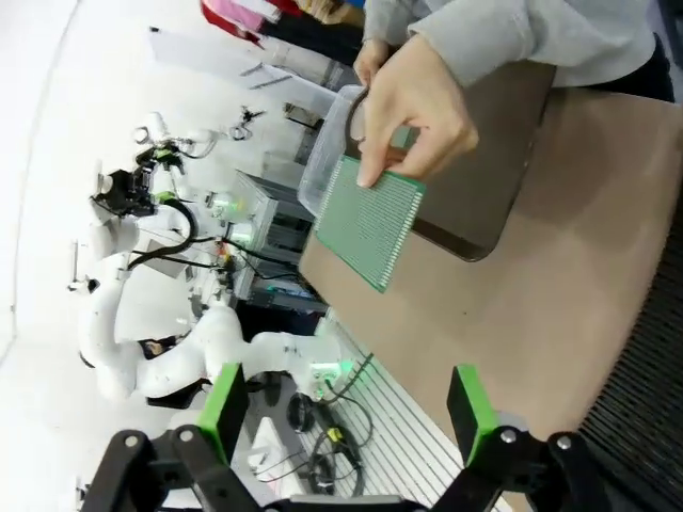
Let me know the depth of point column 76, row 197. (in m) That's 2.47 meters.
Would point column 490, row 109 be more than 0.3 meters from the camera in this shot? Write 1 for yes and 0 for no. 1
How far would I have to move to get from point column 133, row 118 to point column 490, row 109 in a straight line? (in m) About 2.86 meters apart.
Is it the case that point column 369, row 479 lies farther from the camera than point column 397, row 235? Write 1 for yes and 0 for no. 1
What's the camera's distance to point column 133, row 118? (in m) 2.48 meters or so.
Is point column 235, row 68 more than 1 meter from where the picture was taken? Write 1 for yes and 0 for no. 1
